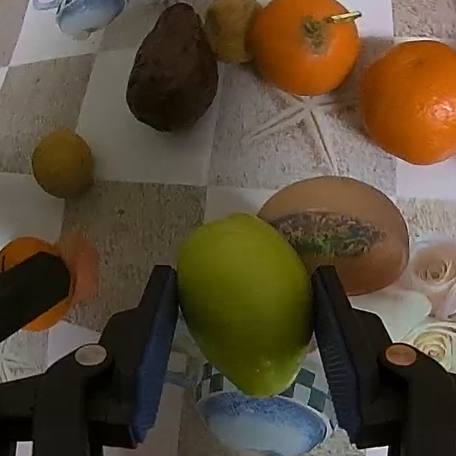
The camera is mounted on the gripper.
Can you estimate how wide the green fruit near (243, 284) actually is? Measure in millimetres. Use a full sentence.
For the green fruit near (243, 284), the width is 34 millimetres.
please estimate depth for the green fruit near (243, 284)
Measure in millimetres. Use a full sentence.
Relative to the camera, the green fruit near (243, 284) sits at a depth of 100 millimetres.
